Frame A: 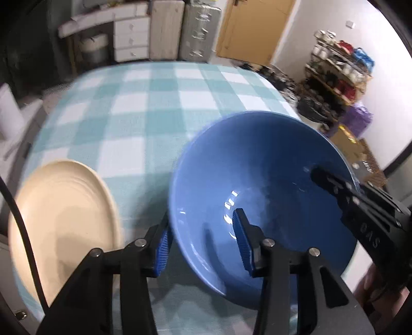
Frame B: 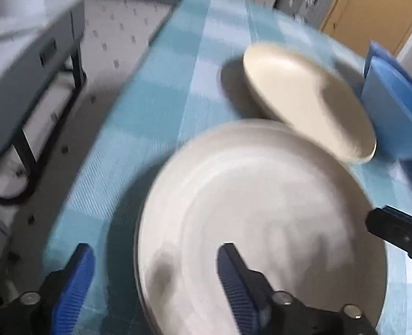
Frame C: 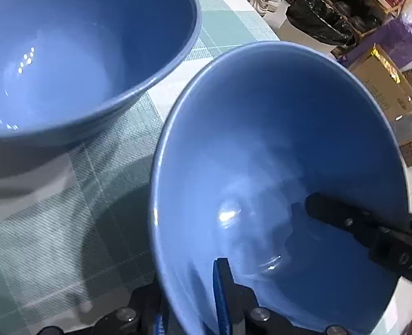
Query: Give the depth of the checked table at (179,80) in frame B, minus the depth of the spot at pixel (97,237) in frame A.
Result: 11.7cm
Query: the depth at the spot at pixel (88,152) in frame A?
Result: 21.2cm
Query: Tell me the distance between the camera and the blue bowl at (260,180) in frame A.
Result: 17.4cm
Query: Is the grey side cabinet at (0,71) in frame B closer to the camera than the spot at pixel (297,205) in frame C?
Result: No
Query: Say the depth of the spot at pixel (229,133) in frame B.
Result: 18.7cm
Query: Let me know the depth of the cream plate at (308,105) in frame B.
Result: 30.0cm
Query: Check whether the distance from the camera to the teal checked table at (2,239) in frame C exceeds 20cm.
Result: No
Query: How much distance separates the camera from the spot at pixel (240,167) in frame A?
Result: 16.4cm
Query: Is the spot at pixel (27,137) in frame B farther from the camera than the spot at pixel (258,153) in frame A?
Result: Yes
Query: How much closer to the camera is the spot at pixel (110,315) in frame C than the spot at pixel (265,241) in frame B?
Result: 10.6cm
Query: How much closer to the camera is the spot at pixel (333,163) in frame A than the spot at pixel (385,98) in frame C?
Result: 76.1cm
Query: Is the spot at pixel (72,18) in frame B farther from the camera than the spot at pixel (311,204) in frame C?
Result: Yes
